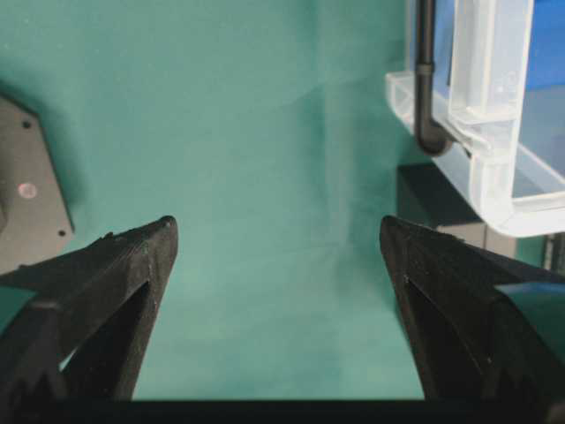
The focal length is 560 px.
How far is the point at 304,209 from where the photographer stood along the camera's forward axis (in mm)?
421

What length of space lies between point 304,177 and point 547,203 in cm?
18.5

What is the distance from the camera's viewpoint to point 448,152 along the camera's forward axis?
303 mm

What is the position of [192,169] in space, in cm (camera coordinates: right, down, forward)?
(-5.7, -2.7, 39.5)

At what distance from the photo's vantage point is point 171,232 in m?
0.16

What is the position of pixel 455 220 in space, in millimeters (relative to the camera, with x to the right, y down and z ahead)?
(112, 8, 345)

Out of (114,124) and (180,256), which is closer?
(114,124)

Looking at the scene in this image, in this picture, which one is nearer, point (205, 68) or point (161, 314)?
point (205, 68)

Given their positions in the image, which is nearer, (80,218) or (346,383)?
(80,218)

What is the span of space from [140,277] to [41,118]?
269 millimetres

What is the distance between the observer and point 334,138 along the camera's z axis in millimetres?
397

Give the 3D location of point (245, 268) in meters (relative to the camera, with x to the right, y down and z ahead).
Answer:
(-0.022, 0.048, 0.440)

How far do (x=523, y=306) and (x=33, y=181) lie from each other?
0.34 meters

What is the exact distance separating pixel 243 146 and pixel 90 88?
107 mm

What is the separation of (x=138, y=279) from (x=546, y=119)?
36.2cm

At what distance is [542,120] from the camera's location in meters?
0.40

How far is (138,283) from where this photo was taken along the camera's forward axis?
0.13 metres

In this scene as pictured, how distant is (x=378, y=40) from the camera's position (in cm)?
37.0

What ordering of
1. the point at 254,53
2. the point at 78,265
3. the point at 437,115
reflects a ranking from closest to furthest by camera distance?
the point at 78,265 < the point at 437,115 < the point at 254,53

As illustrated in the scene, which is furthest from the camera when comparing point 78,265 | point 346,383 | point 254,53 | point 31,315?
point 346,383

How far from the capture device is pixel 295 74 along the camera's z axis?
37.3 centimetres

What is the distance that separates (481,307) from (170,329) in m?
0.39

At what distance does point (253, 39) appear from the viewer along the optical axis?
359mm
